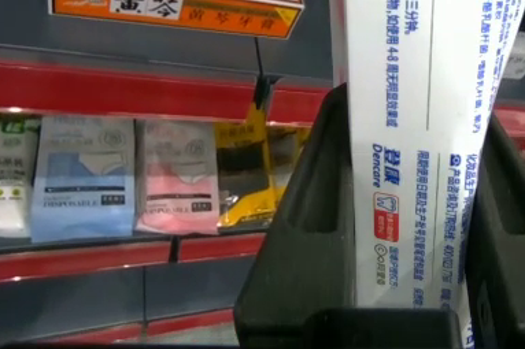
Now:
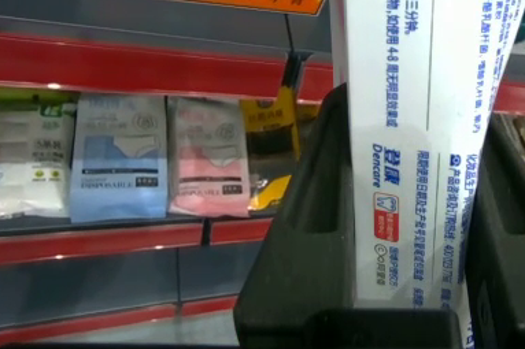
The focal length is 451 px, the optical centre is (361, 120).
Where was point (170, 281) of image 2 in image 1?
[135, 300]
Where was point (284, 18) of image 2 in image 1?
[254, 42]
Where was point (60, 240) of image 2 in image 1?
[19, 261]
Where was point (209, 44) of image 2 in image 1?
[177, 68]
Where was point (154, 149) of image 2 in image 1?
[121, 166]
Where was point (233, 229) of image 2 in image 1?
[202, 246]
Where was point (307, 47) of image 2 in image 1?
[276, 70]
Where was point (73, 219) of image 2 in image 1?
[33, 239]
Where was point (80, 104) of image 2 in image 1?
[44, 120]
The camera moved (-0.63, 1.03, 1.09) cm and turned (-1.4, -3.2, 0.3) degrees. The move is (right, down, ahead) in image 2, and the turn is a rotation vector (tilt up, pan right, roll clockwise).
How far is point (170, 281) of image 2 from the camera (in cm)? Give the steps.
Same point in image 1: (135, 300)
Lens distortion: small
Corrected for the turn = (135, 300) rotated by (1.4, 3.2, -0.3) degrees = (168, 284)
Parallax in y = 284 - 281 = 3 px, too small to triangulate
Depth: about 98.6 cm
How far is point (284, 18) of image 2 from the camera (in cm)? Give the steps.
Same point in image 1: (254, 42)
Lens distortion: small
Corrected for the turn = (254, 42) rotated by (1.4, 3.2, -0.3) degrees = (279, 32)
Parallax in y = 32 - 18 = 14 px
Pixels from centre = 32 - 120 = -88 px
Depth = (focal length * move down - pixels from centre * move ahead) / parallax = (451 * 1.03 - (-88) * 1.09) / 14 = (464.53 - (-95.92)) / 14 = 560.45 / 14 = 40.0 cm
